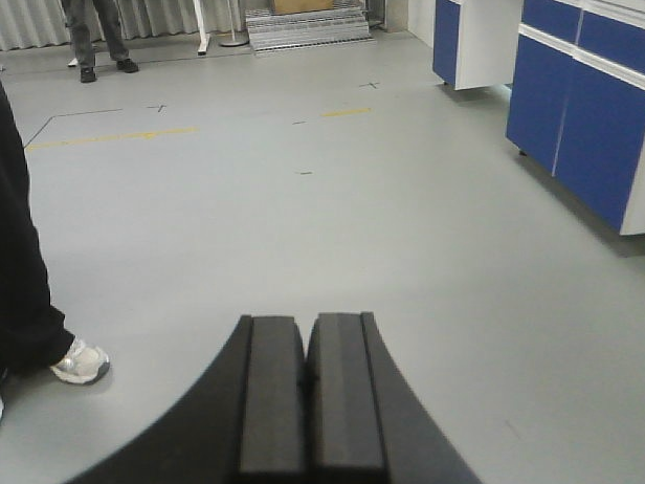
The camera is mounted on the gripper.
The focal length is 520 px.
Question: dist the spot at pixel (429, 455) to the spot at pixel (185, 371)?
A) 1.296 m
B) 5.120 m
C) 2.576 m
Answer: A)

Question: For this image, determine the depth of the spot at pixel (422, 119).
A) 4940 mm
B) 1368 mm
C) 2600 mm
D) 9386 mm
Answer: C)

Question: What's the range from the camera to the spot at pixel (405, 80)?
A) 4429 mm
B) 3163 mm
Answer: B)

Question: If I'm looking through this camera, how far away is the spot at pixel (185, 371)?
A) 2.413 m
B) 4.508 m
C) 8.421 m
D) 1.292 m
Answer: D)

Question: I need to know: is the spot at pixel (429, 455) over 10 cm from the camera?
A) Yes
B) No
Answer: B)

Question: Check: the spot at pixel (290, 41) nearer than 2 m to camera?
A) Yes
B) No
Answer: B)

